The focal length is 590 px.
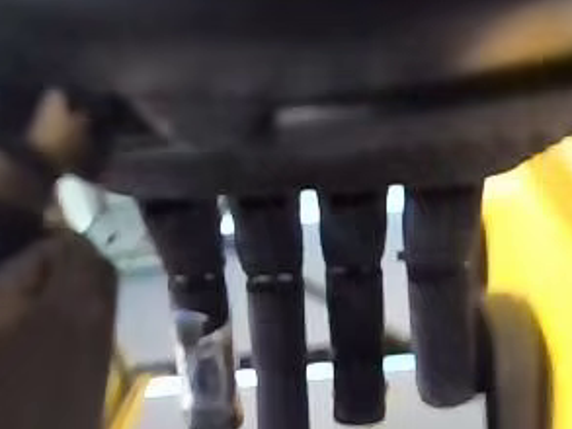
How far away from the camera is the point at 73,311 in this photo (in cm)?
7.2

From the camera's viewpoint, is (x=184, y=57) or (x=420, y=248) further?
(x=420, y=248)

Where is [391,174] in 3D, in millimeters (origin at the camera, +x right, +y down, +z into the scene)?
(14, -5, 82)

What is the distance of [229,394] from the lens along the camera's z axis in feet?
0.377

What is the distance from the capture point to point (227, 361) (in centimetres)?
11.6

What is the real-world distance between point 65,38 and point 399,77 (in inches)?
1.12

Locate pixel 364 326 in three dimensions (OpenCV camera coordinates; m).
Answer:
(0.017, 0.025, 0.128)

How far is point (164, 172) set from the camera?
0.085 m

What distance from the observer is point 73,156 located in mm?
76

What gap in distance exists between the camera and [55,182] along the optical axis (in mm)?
77

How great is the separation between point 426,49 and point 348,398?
0.370 feet

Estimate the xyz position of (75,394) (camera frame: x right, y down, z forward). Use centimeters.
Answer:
(-2.8, 2.4, 7.5)

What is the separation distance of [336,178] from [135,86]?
0.035 meters

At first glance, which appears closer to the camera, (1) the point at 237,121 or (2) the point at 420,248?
(1) the point at 237,121

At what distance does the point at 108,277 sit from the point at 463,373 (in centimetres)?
9.1

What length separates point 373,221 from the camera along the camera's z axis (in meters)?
0.119

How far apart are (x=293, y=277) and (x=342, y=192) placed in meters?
0.037

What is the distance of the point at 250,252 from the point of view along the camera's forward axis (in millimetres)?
123

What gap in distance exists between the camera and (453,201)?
0.109m

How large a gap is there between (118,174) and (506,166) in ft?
0.175
